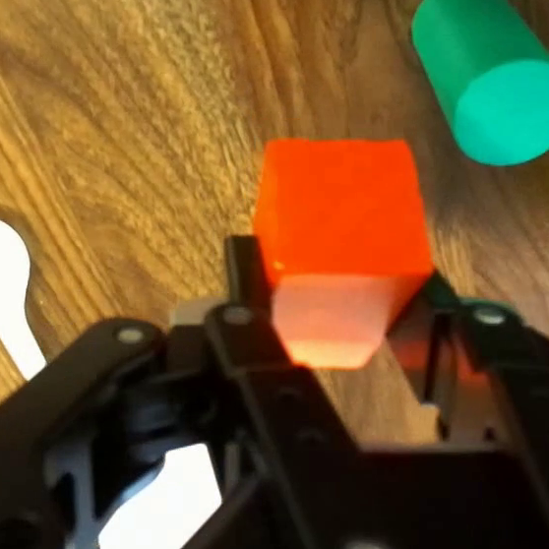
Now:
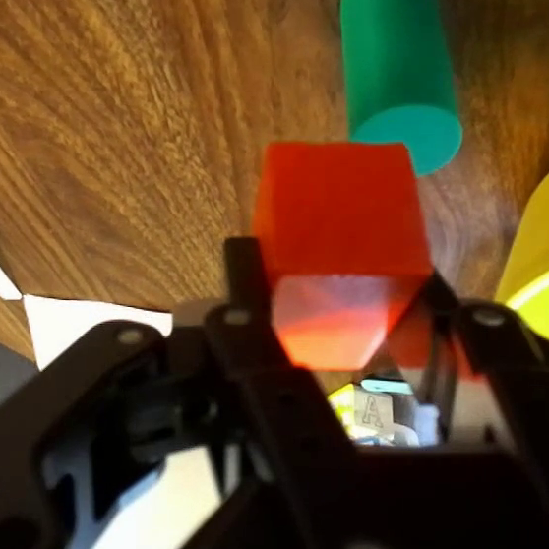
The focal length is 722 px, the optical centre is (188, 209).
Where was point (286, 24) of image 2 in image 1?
[359, 62]
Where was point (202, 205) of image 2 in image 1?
hidden
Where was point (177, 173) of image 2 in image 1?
hidden
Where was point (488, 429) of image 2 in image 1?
on the gripper
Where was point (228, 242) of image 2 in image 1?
on the gripper
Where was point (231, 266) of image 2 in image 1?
on the gripper
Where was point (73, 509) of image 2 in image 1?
on the gripper
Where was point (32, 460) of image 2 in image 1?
on the gripper
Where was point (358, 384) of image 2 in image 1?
hidden
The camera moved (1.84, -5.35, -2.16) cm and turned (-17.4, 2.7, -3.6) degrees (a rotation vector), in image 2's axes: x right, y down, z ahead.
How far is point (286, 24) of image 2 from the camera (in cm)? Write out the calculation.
Same point in image 1: (359, 62)
Lens distortion: small
Without the rotation = (359, 62) rotated by (17.4, -2.7, 3.6) degrees = (358, -174)
Disparity in y = -174 - 24 = -198 px
Pixels from centre = -174 - 209 = -383 px
Depth = (focal length * move down - pixels from centre * move ahead) / disparity = (722 * (-5.35) - (-383) * (-2.16)) / (-198) = (-3862.7 - 827.28) / (-198) = -4689.98 / (-198) = 23.7 cm
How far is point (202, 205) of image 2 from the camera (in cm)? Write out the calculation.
Same point in image 1: hidden, so can't triangulate
Estimated depth: about 32.1 cm
